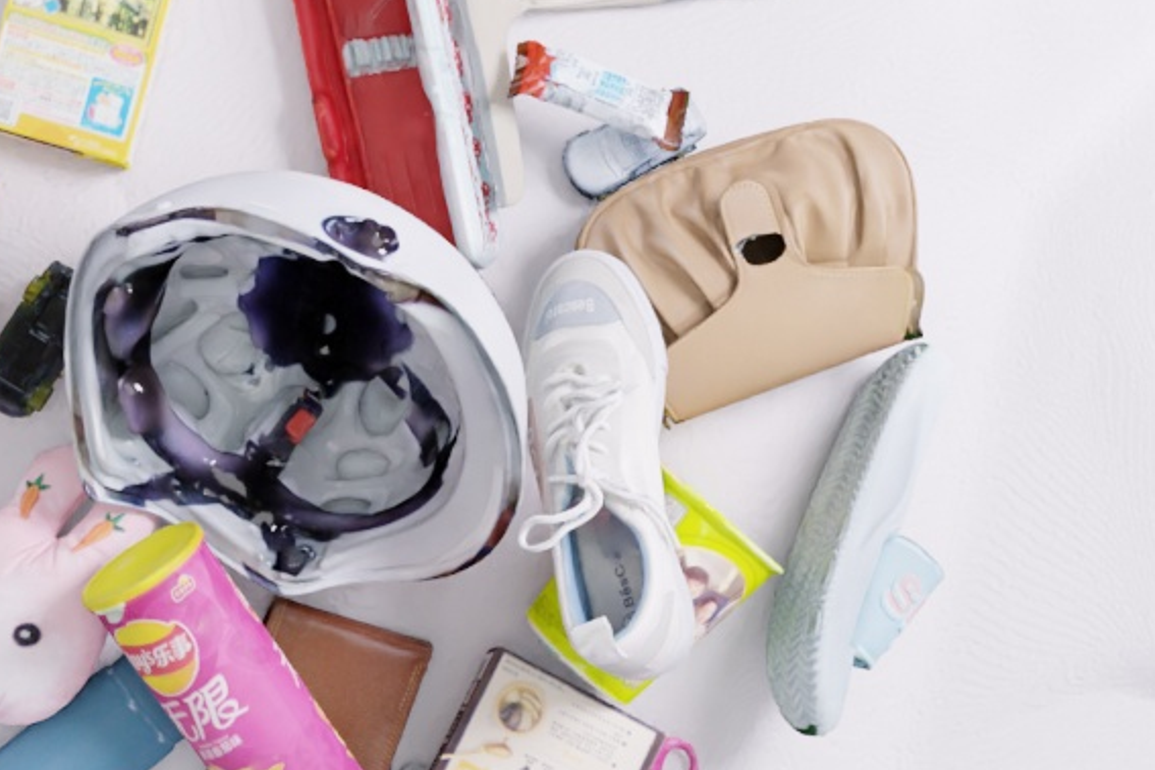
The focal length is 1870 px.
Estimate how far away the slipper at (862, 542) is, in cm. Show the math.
Opposite edges: (934, 349), (791, 727)
Actual span across the line of sight ≈ 24.0 cm
Apparent span = √((934 - 791)² + (727 - 349)²) = 404 px
Depth = focal length × actual span / apparent span = 1870 × 24.0 / 404 = 111.1 cm
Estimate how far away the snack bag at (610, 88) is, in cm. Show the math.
Opposite edges: (514, 66), (689, 124)
Actual span across the line of sight ≈ 10.5 cm
Apparent span = √((689 - 514)² + (124 - 66)²) = 184 px
Depth = focal length × actual span / apparent span = 1870 × 10.5 / 184 = 106.7 cm
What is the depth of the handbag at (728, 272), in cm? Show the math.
Opposite edges: (578, 248), (889, 136)
Actual span across the line of sight ≈ 19.3 cm
Apparent span = √((889 - 578)² + (248 - 136)²) = 331 px
Depth = focal length × actual span / apparent span = 1870 × 19.3 / 331 = 109.0 cm
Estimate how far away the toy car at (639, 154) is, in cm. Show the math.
Opposite edges: (567, 178), (695, 111)
Actual span across the line of sight ≈ 8.6 cm
Apparent span = √((695 - 567)² + (178 - 111)²) = 144 px
Depth = focal length × actual span / apparent span = 1870 × 8.6 / 144 = 111.7 cm
